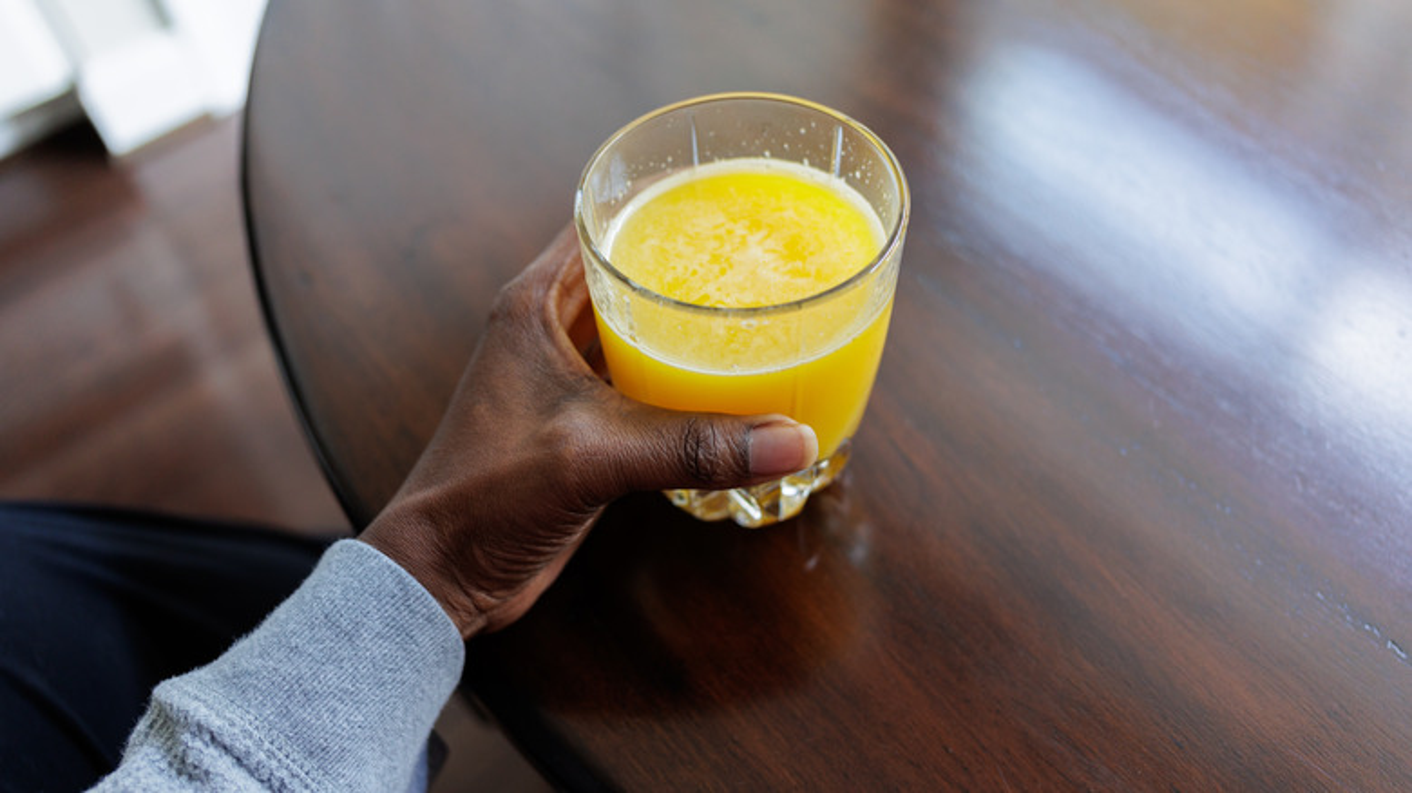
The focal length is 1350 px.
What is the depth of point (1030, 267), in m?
0.428
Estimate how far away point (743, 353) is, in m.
0.329
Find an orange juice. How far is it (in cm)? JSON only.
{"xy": [741, 276], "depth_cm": 34.4}
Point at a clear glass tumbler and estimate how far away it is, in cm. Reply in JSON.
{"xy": [755, 337], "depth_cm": 32.4}
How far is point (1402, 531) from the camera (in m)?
0.360
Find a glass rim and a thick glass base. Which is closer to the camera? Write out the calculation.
Glass rim: pixel (770, 308), depth ≈ 31.2 cm
Thick glass base: pixel (763, 495), depth ≈ 38.3 cm
Depths: 31.2 < 38.3
Closer: glass rim
